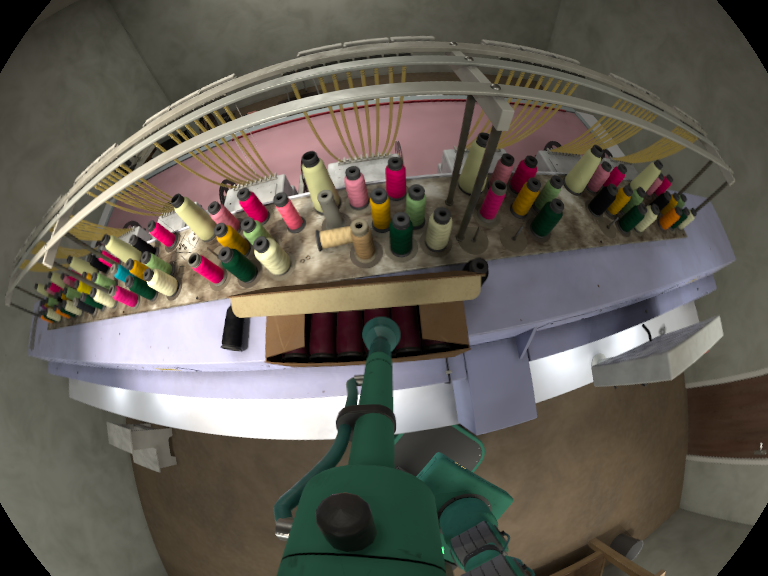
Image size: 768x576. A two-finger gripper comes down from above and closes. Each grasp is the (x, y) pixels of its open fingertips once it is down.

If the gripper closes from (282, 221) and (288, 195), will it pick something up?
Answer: No

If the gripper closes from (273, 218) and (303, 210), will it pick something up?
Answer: No

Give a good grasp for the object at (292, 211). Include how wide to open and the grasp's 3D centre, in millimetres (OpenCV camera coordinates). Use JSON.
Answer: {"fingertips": [[269, 210], [302, 203]], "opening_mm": 78, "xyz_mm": [-211, -174, 525]}

